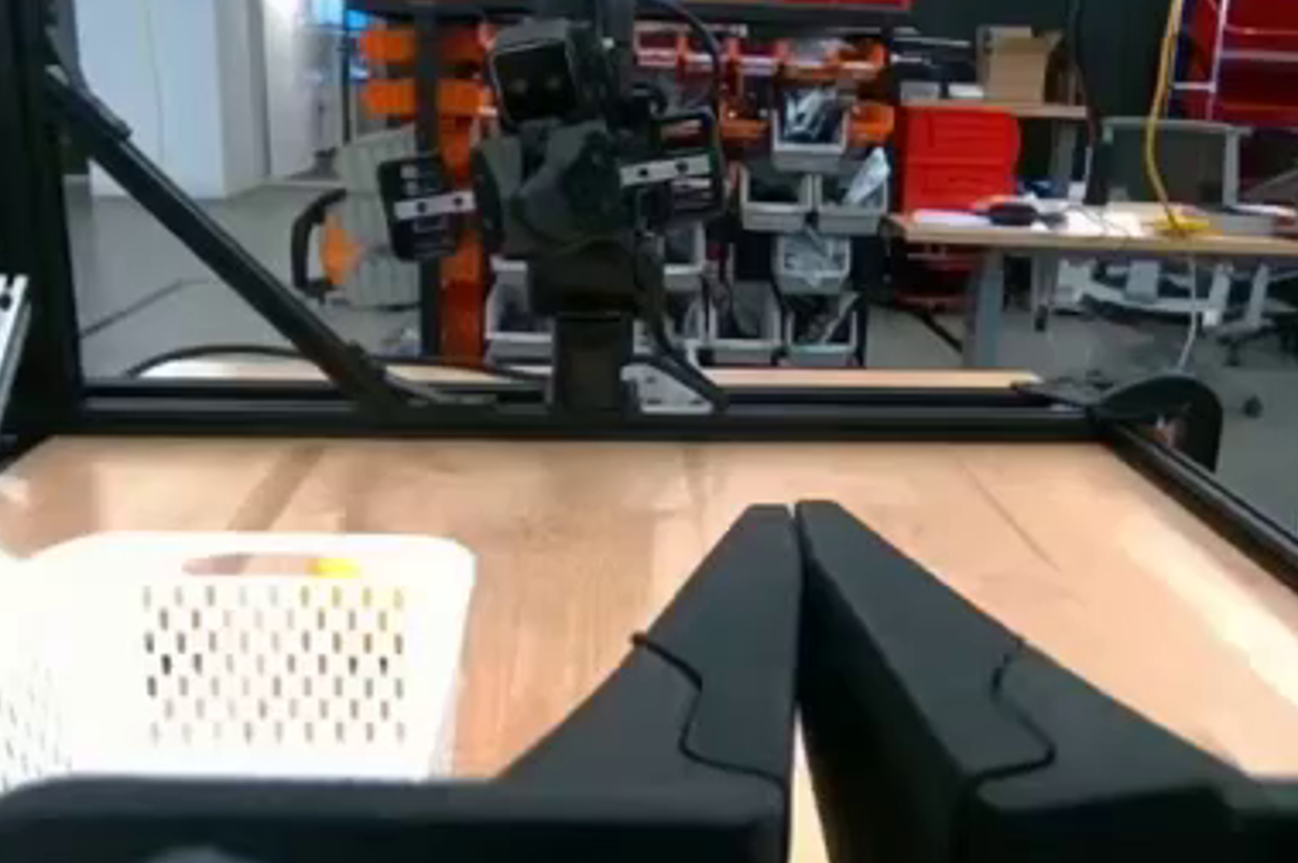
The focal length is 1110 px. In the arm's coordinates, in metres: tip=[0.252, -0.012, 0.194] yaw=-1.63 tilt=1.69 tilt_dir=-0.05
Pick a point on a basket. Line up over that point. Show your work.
Basket: at (152, 666)
Spot straight below the gripper: below the image
Error right in the image ~ -0.195 m
Error up in the image ~ 0.255 m
Image right, in the arm's axes = (cos(yaw), sin(yaw)) = (cos(-1.63), sin(-1.63)) = (-0.059, -0.998)
Image up, in the arm's axes = (-sin(yaw), cos(yaw)) = (0.998, -0.059)
Move = error right * image right + error up * image up = -0.195 * (-0.059, -0.998) + 0.255 * (0.998, -0.059) = (0.266, 0.180) m
Target = tip + move = (0.252, -0.012) + (0.266, 0.180) = (0.518, 0.168) m
Length of the move = sqrt(0.266**2 + 0.180**2) = 0.321 m
Lined up before the move (within 0.02 m)? 0.321 >= 0.02, so no
